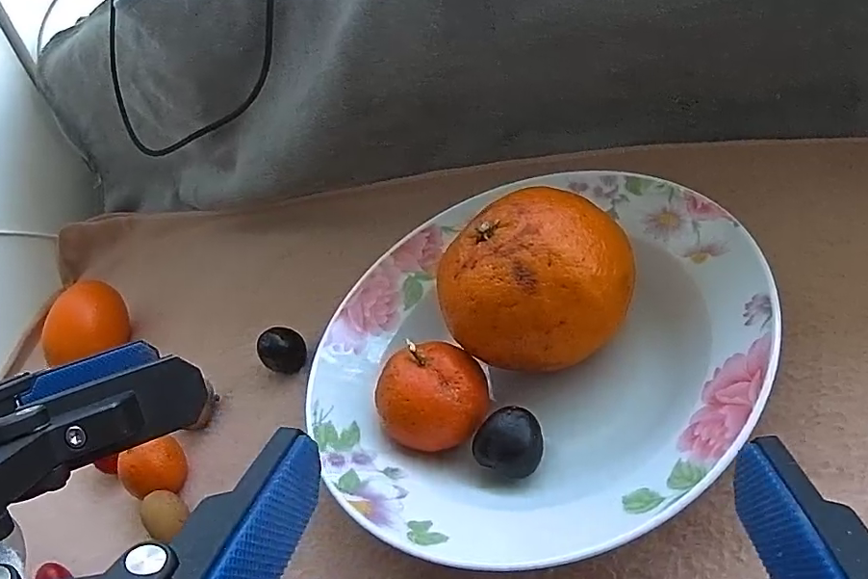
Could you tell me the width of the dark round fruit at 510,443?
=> 2 centimetres
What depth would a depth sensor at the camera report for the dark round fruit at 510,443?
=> 19 centimetres
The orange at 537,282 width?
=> 7 centimetres
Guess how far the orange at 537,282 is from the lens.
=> 19 centimetres
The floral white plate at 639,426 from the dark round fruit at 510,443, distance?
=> 4 centimetres
